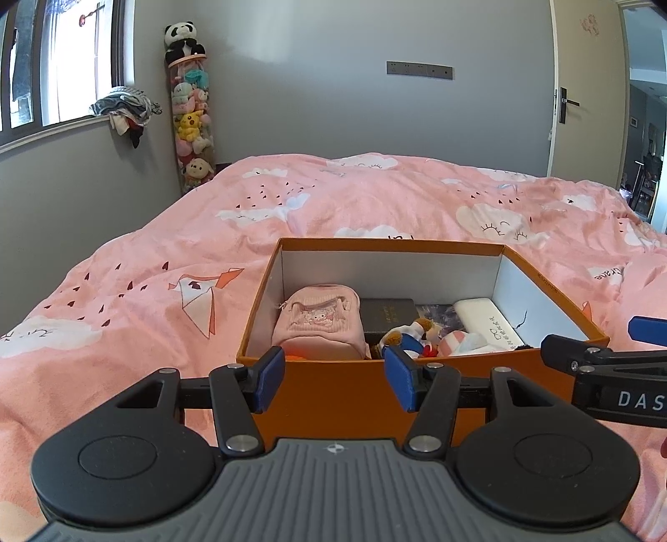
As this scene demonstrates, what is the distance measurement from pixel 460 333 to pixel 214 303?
0.957ft

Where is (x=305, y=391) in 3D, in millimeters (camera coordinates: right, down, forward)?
(-18, 72, 187)

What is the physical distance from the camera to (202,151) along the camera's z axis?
1872mm

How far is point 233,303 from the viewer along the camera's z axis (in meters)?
0.39

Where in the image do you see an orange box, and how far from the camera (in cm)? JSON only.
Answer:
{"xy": [334, 392], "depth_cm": 18.7}

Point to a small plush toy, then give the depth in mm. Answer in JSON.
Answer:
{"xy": [413, 334], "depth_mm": 310}

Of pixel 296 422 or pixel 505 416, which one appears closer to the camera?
pixel 505 416

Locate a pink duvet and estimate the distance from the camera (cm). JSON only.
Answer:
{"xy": [375, 200], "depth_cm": 56.5}

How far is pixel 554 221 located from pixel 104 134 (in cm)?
195.6

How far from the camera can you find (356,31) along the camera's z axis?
4.967ft

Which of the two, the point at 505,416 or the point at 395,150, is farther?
the point at 395,150

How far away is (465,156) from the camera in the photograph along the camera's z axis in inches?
72.52

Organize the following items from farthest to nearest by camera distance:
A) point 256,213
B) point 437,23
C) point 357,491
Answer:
point 437,23, point 256,213, point 357,491

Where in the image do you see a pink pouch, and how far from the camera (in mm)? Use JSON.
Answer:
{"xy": [317, 325], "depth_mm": 312}

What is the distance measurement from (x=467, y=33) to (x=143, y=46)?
6.746 feet

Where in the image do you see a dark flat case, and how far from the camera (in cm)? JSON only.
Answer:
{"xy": [388, 315], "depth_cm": 37.2}

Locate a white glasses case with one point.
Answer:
[488,325]

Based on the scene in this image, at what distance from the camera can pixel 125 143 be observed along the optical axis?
1.35 m

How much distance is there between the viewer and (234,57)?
1.63m

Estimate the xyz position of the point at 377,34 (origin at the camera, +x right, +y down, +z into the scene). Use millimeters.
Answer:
(269, -1541, 1510)

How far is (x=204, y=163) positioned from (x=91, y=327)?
1.93 metres

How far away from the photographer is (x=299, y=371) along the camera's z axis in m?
0.18

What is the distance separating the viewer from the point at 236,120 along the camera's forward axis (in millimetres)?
1875
